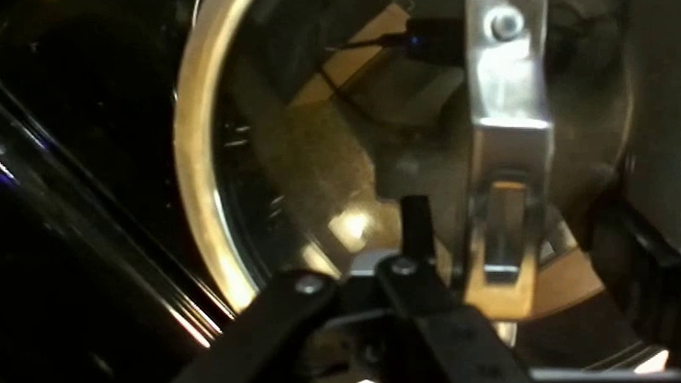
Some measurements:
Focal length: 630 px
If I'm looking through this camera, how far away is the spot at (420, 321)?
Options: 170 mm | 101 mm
101 mm
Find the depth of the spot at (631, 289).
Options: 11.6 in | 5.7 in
5.7 in
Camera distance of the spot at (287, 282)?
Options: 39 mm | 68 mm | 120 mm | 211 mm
120 mm
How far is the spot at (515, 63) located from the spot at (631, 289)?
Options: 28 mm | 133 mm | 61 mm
61 mm
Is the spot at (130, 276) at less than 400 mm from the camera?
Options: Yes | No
Yes
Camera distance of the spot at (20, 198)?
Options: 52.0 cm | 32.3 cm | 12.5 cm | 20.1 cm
32.3 cm
